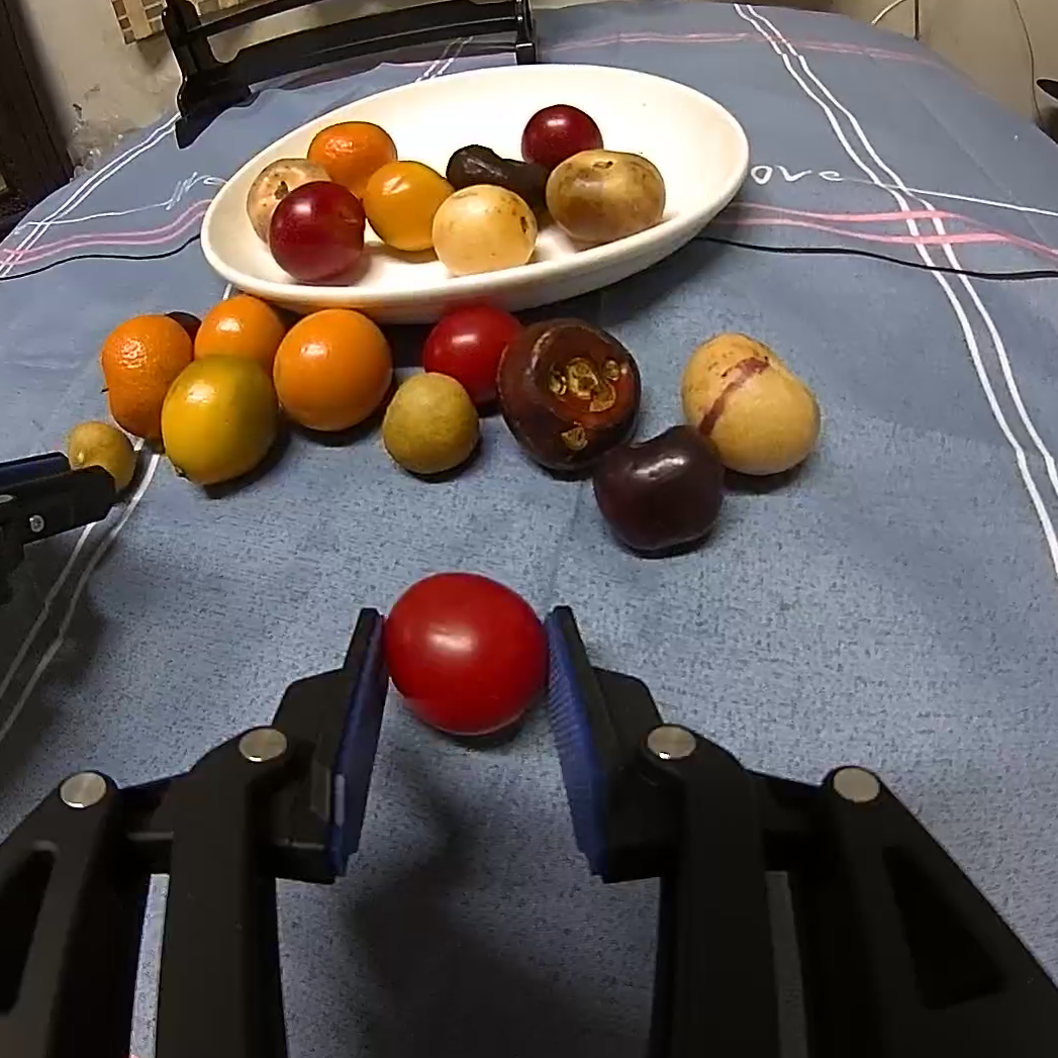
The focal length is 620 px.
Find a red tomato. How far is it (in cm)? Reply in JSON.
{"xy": [464, 642], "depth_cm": 10.6}
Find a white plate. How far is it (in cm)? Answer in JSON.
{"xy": [682, 131], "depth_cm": 26.5}
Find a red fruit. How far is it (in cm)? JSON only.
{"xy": [317, 227], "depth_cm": 22.1}
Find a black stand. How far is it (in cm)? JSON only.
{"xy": [211, 86], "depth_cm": 52.0}
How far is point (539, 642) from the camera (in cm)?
11.2
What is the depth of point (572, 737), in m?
0.09
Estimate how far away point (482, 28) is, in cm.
46.4
